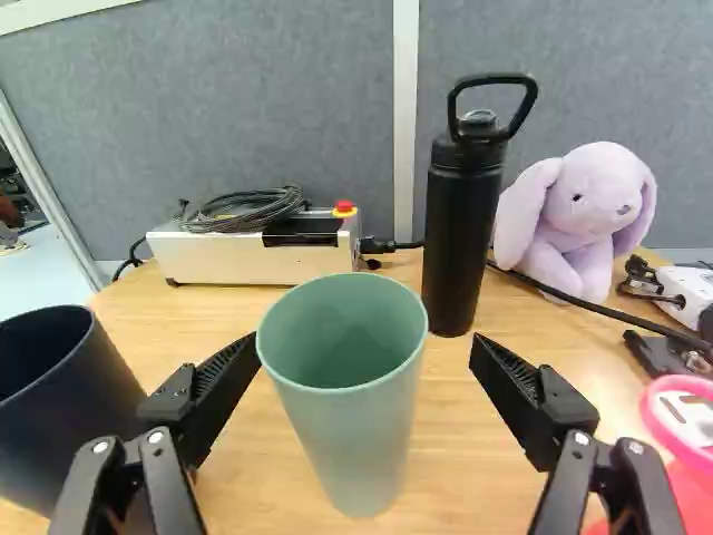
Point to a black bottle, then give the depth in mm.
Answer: (460,222), 254 mm
